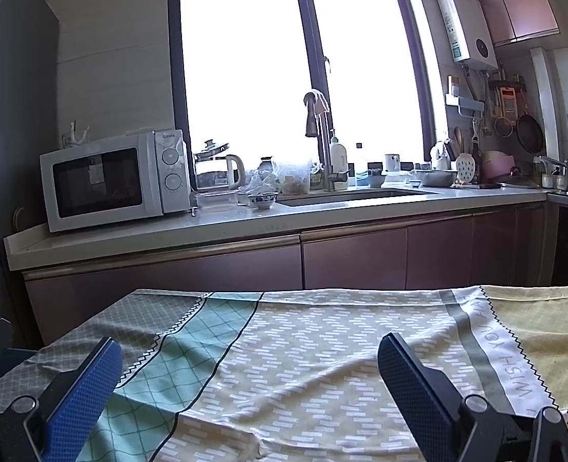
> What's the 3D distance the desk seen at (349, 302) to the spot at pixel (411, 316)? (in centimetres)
about 9.1 cm
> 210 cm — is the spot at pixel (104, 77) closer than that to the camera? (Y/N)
Y
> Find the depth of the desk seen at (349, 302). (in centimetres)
about 42.9 cm
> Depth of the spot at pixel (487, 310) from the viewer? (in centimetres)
about 35.3 cm
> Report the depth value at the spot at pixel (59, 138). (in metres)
about 1.005 m
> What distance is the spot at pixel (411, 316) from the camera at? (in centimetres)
about 37.6 cm
